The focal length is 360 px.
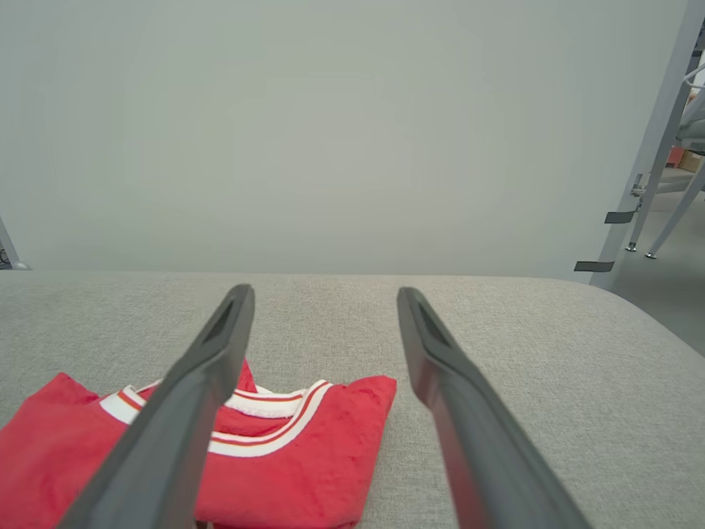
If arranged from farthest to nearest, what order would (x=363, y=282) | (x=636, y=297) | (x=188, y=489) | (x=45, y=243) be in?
1. (x=636, y=297)
2. (x=45, y=243)
3. (x=363, y=282)
4. (x=188, y=489)

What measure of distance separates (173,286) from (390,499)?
0.331 m

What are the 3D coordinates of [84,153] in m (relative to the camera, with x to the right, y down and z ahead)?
(-0.481, -0.201, 0.587)

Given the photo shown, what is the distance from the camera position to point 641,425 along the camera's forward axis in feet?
0.895

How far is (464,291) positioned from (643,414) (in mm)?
196

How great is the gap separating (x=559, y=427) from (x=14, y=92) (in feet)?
2.872

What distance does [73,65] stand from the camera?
0.520 m

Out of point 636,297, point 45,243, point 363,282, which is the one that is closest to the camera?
point 363,282

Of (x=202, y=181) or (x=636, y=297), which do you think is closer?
(x=202, y=181)

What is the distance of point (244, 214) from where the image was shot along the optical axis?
0.639m

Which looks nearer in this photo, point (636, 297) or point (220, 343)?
point (220, 343)

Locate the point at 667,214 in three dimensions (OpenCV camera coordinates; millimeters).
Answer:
(1452, -233, 1769)

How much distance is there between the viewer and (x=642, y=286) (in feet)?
4.218

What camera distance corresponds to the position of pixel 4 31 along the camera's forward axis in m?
0.492

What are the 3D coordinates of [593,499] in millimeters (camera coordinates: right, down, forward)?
(141, 138, 219)

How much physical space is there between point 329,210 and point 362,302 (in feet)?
0.920

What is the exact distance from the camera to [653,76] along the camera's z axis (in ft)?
1.777

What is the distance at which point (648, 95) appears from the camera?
554mm

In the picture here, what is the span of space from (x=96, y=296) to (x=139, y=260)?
33.9 cm

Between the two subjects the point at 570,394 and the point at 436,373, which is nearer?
the point at 436,373

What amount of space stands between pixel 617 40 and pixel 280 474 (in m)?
0.675

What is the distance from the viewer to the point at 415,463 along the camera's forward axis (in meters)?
0.228

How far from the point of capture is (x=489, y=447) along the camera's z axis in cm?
6.4
